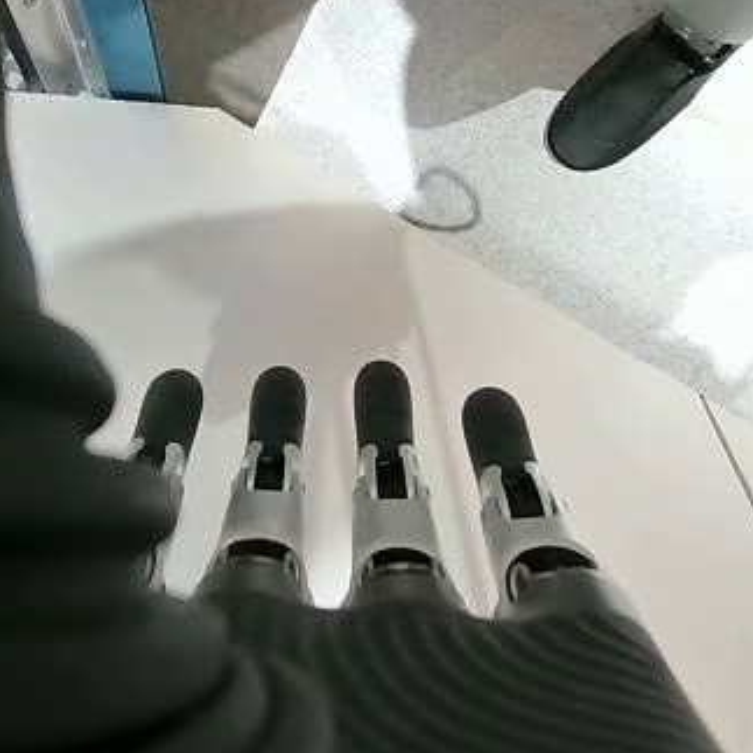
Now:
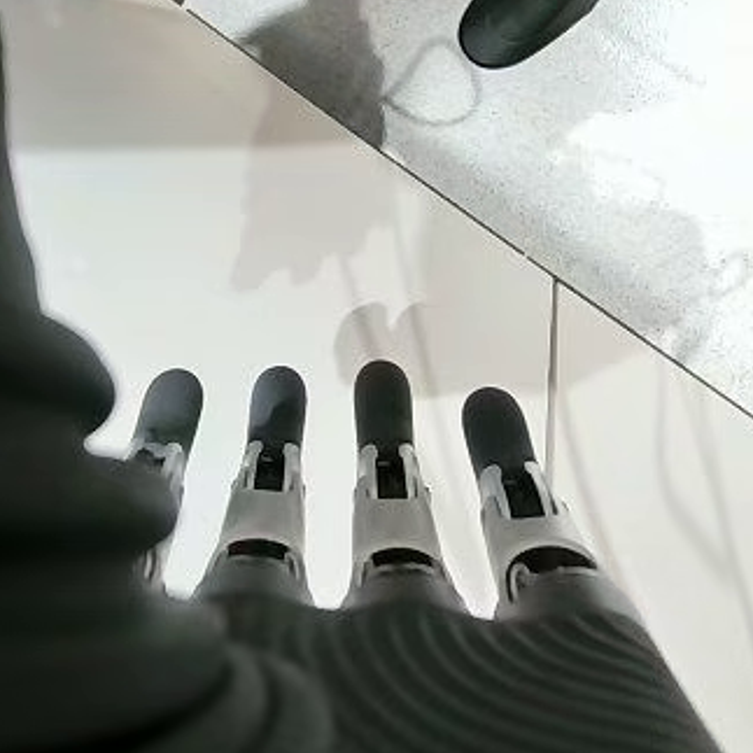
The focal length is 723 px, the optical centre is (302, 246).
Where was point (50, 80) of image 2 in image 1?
[176, 226]
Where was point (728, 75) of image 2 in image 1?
out of view
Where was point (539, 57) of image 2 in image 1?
[636, 153]
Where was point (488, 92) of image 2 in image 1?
[584, 194]
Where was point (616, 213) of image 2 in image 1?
[744, 314]
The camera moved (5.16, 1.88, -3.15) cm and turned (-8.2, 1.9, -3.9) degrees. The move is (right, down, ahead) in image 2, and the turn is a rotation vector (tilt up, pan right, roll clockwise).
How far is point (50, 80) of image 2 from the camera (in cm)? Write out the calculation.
Match in image 1: (176, 226)
Lens distortion: small
With the camera's turn undone = (176, 226) rotated by (8.2, -1.9, 3.9) degrees = (154, 111)
Disparity in x = 154 - 50 = 104 px
Pixels from centre = 154 - 302 = -148 px
Depth = (focal length · move right - pixels from centre · move ahead) / disparity = (723 · 5.16 - (-148) · (-3.15)) / 104 = (3730.68 - 466.2) / 104 = 3264.48 / 104 = 31.4 cm
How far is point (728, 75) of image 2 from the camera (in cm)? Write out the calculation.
Match in image 1: out of view, so can't triangulate
Depth by eye ≈ 53.4 cm
